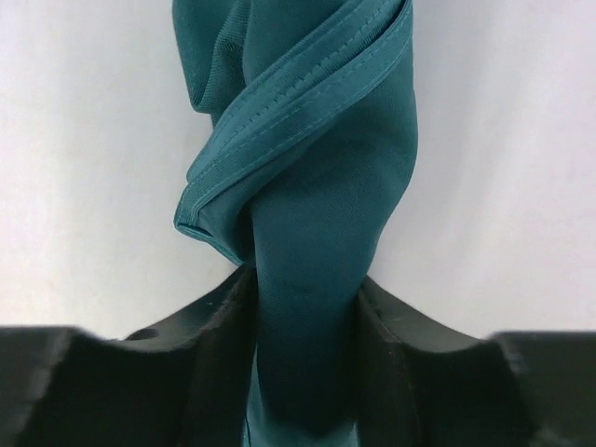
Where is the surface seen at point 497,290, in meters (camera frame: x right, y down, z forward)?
(0.094, 0.032, 0.173)

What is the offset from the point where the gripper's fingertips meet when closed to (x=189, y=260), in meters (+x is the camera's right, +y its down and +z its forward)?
(-0.050, 0.000, 0.022)

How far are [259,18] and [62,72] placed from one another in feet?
0.308

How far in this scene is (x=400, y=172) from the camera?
124mm

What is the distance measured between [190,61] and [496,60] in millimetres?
119

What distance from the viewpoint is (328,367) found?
0.395 feet

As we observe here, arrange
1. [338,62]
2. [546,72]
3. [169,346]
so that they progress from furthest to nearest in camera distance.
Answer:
[546,72]
[338,62]
[169,346]

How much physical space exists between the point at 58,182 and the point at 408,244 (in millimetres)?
159

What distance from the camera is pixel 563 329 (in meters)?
0.178

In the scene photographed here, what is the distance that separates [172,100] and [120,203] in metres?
0.052

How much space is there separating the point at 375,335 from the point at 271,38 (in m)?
0.086

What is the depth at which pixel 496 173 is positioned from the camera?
15.8 cm

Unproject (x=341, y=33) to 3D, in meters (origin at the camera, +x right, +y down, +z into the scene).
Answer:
(0.012, -0.054, 0.103)

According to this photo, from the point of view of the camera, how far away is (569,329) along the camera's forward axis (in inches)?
7.02

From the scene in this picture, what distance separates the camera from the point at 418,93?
0.149 m

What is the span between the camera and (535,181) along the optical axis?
0.519 ft

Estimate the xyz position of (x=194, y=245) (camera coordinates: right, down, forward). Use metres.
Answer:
(-0.049, 0.010, 0.169)

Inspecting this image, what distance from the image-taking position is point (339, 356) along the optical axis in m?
0.121

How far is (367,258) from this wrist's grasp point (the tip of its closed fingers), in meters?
0.035

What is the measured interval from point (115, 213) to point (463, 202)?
0.156 m

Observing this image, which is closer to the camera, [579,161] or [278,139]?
[278,139]

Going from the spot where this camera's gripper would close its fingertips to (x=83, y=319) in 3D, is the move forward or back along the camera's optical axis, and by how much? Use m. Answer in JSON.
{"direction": "forward", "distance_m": 0.032}

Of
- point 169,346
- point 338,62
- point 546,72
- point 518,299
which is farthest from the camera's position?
point 518,299

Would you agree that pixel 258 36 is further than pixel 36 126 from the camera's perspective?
No

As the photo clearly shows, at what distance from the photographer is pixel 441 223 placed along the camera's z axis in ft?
0.539

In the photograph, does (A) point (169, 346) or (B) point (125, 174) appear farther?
(B) point (125, 174)

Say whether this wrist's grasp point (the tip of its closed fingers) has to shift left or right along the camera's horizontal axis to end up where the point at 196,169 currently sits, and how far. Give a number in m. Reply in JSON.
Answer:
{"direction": "left", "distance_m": 0.035}
